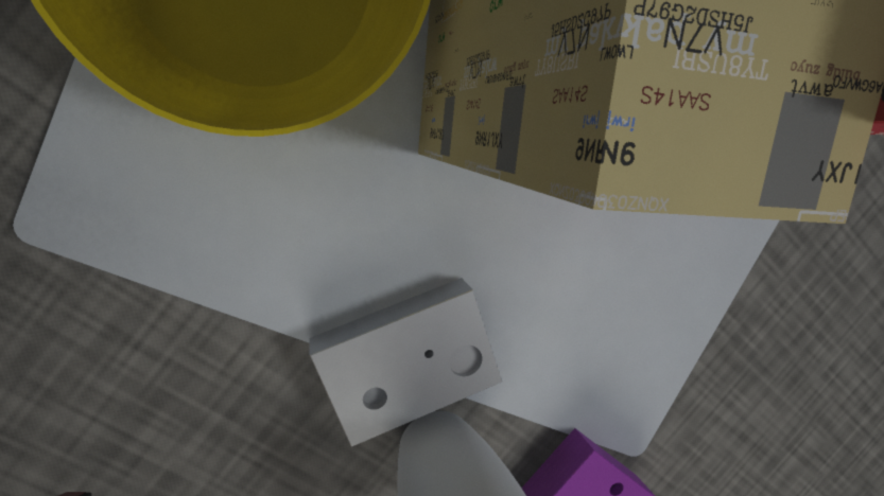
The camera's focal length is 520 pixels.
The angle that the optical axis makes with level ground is 70°.
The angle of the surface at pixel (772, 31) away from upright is 90°.
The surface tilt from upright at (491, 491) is 1°.
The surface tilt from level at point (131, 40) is 51°.
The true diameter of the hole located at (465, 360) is 19 millimetres.
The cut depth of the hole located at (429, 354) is 6 millimetres.
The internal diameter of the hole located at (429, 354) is 5 millimetres.
